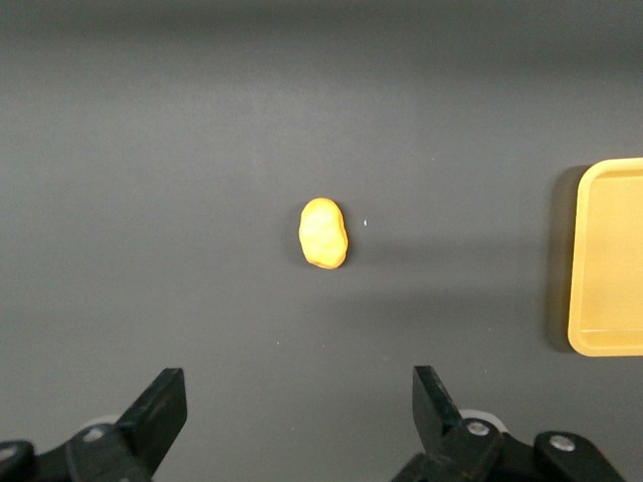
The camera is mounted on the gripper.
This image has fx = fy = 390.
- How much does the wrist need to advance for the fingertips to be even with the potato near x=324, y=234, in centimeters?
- 33.2 cm or so.
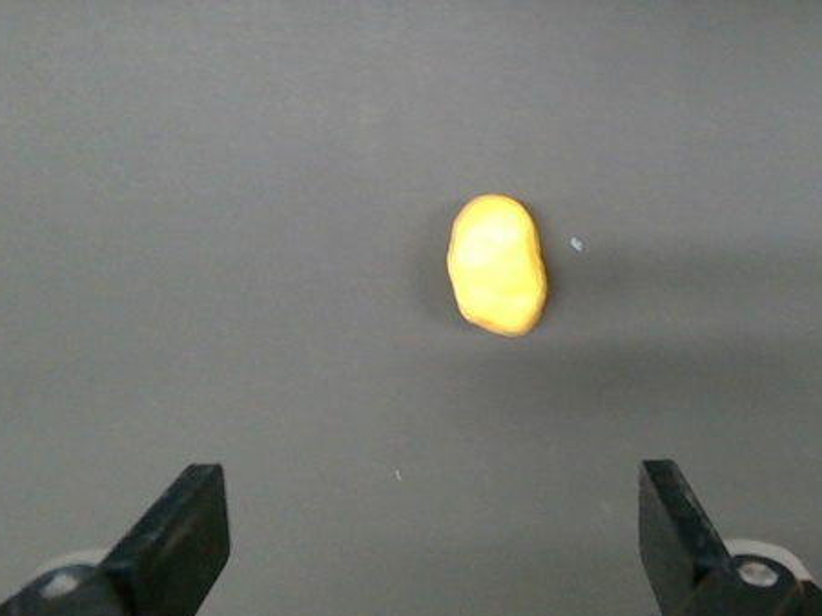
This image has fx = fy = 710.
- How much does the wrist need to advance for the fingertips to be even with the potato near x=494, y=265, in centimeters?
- 29.4 cm or so.
